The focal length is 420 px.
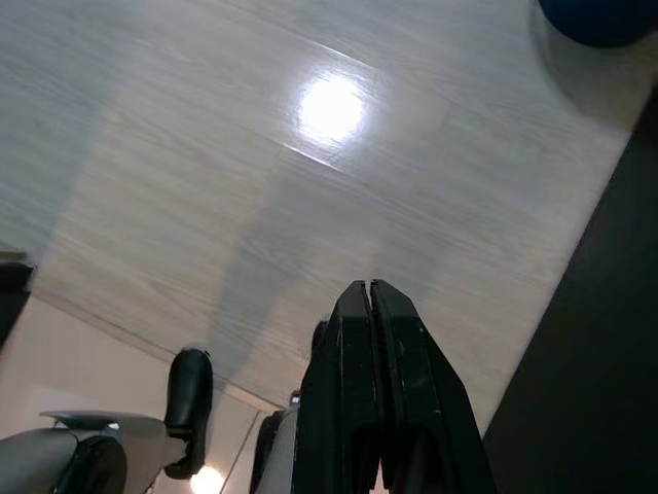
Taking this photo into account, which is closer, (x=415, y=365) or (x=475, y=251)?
(x=415, y=365)

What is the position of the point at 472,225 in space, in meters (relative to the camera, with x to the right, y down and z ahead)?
(0.213, -0.021, 0.628)

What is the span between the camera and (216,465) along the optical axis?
2.036 ft

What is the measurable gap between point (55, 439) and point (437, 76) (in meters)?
0.644

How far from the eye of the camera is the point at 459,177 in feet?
2.074

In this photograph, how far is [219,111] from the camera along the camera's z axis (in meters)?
0.650

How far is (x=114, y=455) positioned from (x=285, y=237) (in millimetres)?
361

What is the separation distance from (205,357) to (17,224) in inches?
14.25

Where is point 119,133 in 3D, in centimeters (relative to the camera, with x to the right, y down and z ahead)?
(-33.2, -16.7, 65.0)

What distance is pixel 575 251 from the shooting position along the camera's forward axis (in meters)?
0.621

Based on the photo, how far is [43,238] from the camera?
0.645m

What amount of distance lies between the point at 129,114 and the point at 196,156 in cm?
12.9

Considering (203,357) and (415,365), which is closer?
(415,365)

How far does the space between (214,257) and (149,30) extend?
37.8 cm

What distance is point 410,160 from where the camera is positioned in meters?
0.636

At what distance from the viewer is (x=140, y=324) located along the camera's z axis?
63.7 centimetres

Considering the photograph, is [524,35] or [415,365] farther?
[524,35]

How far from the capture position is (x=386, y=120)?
25.26 inches

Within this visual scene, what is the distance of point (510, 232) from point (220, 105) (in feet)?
1.596

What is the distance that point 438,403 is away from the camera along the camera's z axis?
0.068m

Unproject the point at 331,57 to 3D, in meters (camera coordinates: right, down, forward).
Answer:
(0.001, -0.286, 0.651)
